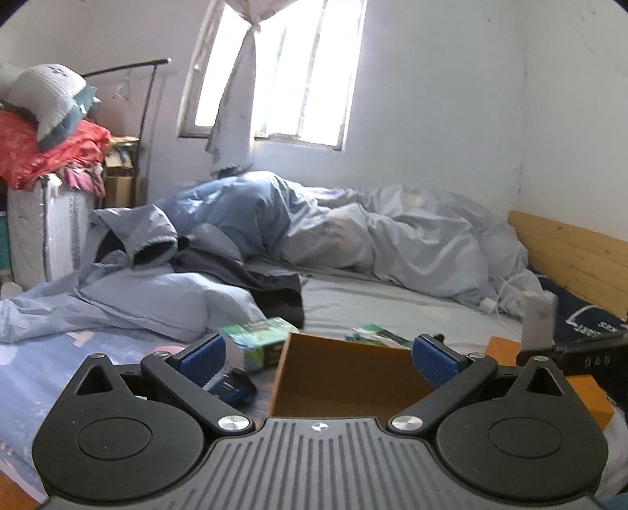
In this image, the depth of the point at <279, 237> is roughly ninety centimetres.
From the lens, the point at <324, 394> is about thirty-six centimetres away.
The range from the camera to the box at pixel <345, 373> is thirty-five centimetres.
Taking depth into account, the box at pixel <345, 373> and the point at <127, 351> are thirty-three centimetres apart.
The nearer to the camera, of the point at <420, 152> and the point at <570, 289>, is the point at <570, 289>.
